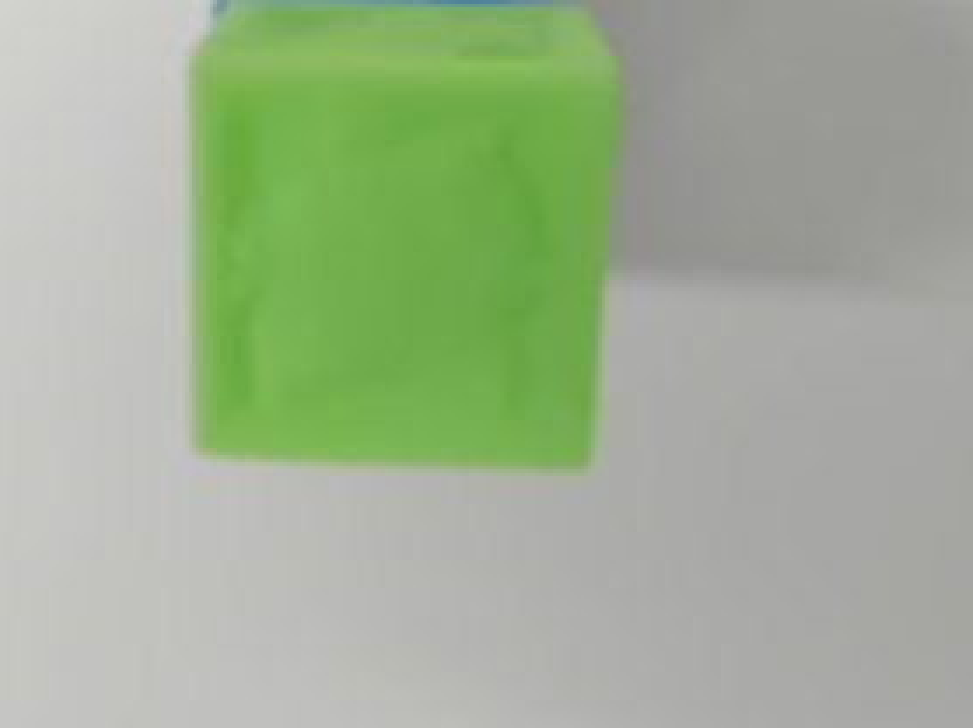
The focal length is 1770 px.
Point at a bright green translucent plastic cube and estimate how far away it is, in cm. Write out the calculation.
Location: (404, 159)
Edges: (198, 228), (607, 236)
Apparent span = √((607 - 198)² + (236 - 228)²) = 409 px
Actual span ≈ 5.2 cm
Depth = focal length · actual span / apparent span = 1770 · 5.2 / 409 = 22.5 cm
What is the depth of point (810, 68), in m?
0.327
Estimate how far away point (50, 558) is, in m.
0.355
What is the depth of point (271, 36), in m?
0.232
